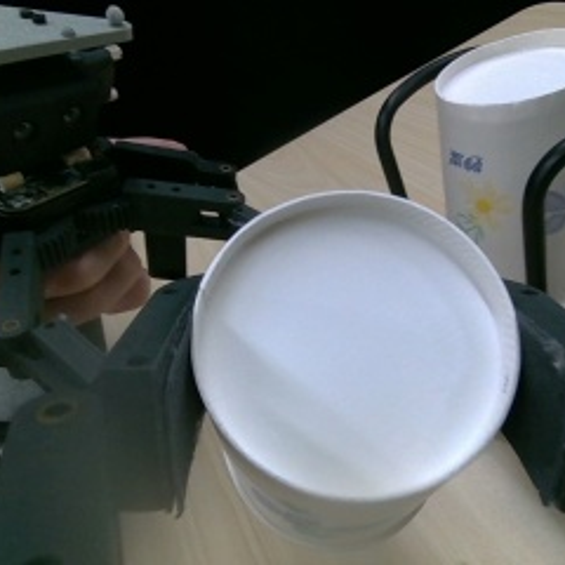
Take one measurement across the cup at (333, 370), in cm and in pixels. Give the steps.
Real span ≈ 5.1 cm
Opposite edges: (211, 415), (512, 306)
Span in pixels = sqrt((512 - 211)^2 + (415 - 306)^2) = 320 px
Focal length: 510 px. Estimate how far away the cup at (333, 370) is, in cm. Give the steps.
Depth = focal length * real span / span in pixels = 510 * 5.1 / 320 = 8.1 cm
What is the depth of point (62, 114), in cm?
17.6
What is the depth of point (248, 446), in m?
0.076
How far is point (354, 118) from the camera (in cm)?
50.8
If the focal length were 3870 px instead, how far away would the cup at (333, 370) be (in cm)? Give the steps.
Depth = focal length * real span / span in pixels = 3870 * 5.1 / 320 = 61.7 cm
